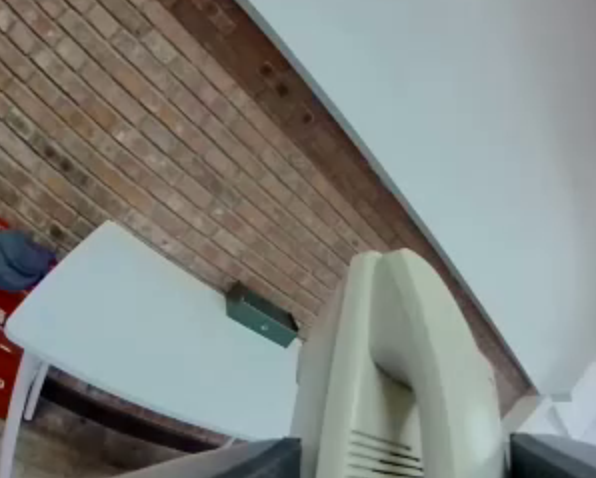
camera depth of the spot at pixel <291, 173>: 104.3 cm
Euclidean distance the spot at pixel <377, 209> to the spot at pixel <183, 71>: 79.3 cm
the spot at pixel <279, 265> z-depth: 112.3 cm
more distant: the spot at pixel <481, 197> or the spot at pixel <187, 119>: the spot at pixel <481, 197>
